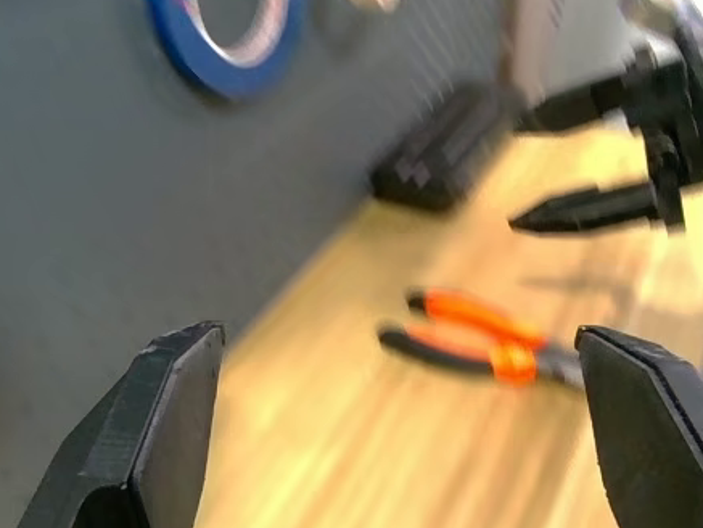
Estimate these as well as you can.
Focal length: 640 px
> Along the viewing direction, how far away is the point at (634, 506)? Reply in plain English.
Measured from the camera, the point at (634, 506) is 10 centimeters away.
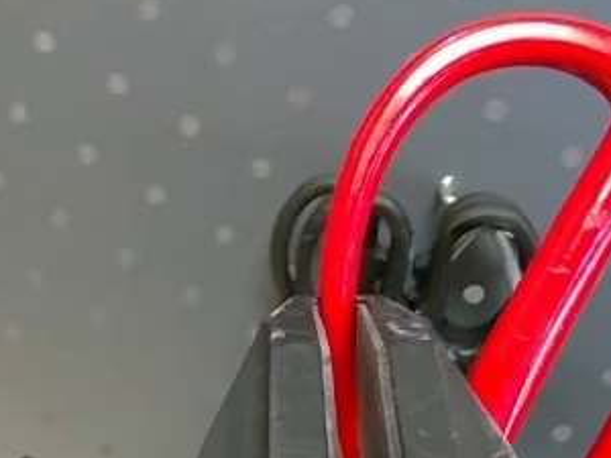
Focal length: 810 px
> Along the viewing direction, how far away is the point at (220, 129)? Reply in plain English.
Measured from the camera, the point at (220, 129) is 22 centimeters away.
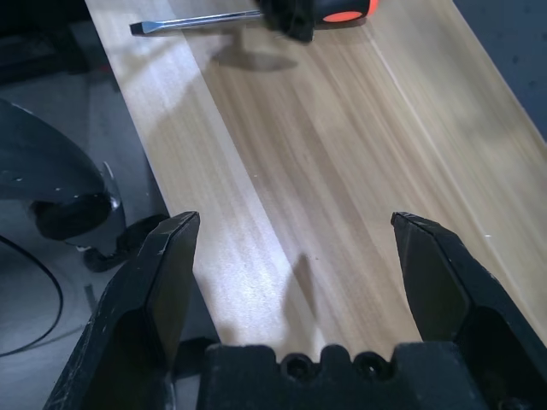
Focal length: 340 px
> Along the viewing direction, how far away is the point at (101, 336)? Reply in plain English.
Measured from the camera, the point at (101, 336) is 7 centimeters away.
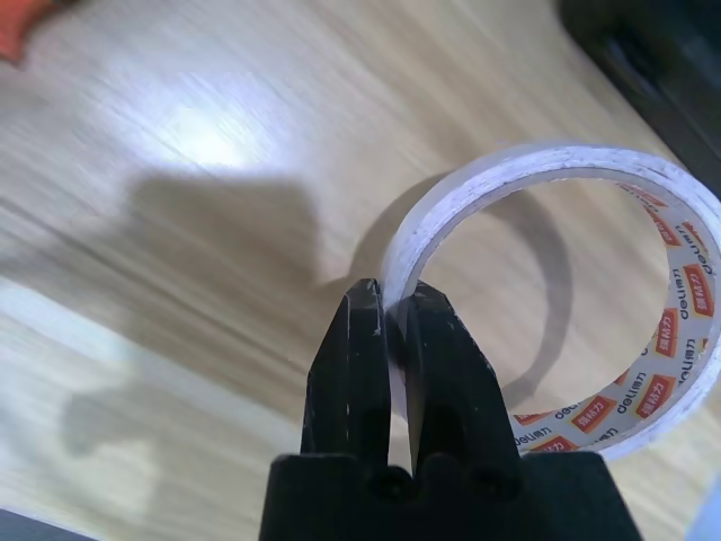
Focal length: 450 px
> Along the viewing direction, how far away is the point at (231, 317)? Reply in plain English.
Measured from the camera, the point at (231, 317) is 12 centimeters away.
